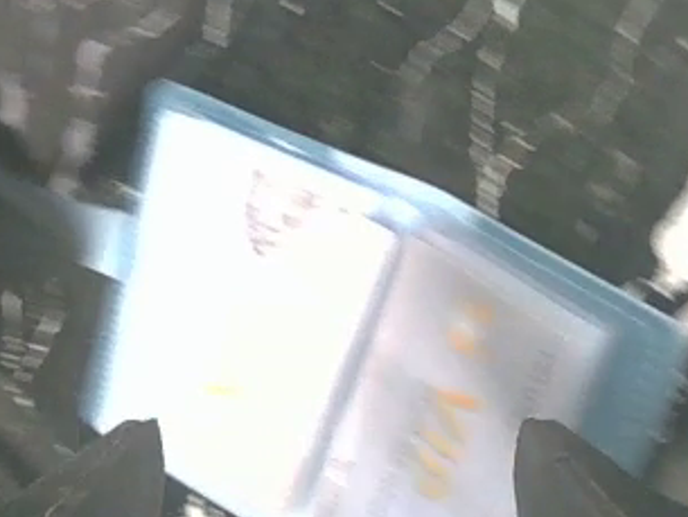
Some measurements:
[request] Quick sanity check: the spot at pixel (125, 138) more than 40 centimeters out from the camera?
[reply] nope
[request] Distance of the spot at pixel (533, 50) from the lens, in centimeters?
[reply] 21.4 centimeters
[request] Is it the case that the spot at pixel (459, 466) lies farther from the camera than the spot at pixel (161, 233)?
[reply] nope
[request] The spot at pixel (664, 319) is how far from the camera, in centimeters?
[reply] 20.2 centimeters
